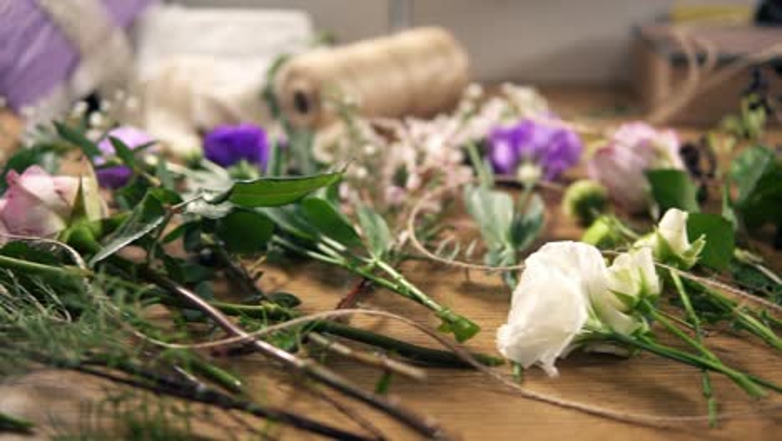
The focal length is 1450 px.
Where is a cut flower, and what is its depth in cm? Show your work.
Pixel: (573, 301)
Endpoints: (497, 341), (652, 261)
Apparent span = √((652 - 497)² + (341 - 261)²) = 174 px
Physical span ≈ 7.2 cm
Distance = focal length × physical span / apparent span = 1450 × 7.2 / 174 = 60.0 cm
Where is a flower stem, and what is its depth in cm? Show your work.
Pixel: (358, 334)
Endpoints: (211, 301), (502, 361)
Apparent span = √((502 - 211)² + (361 - 301)²) = 297 px
Physical span ≈ 12.7 cm
Distance = focal length × physical span / apparent span = 1450 × 12.7 / 297 = 62.0 cm
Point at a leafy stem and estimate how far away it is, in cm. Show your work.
Pixel: (386, 283)
Endpoints: (274, 236), (478, 329)
Apparent span = √((478 - 274)² + (329 - 236)²) = 224 px
Physical span ≈ 10.4 cm
Distance = focal length × physical span / apparent span = 1450 × 10.4 / 224 = 67.3 cm
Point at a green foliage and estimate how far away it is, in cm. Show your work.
Pixel: (276, 189)
Endpoints: (211, 201), (341, 176)
Apparent span = √((341 - 211)² + (201 - 176)²) = 132 px
Physical span ≈ 5.8 cm
Distance = focal length × physical span / apparent span = 1450 × 5.8 / 132 = 63.7 cm
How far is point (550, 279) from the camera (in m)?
0.585
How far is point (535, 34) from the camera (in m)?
1.567
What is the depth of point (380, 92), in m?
1.108
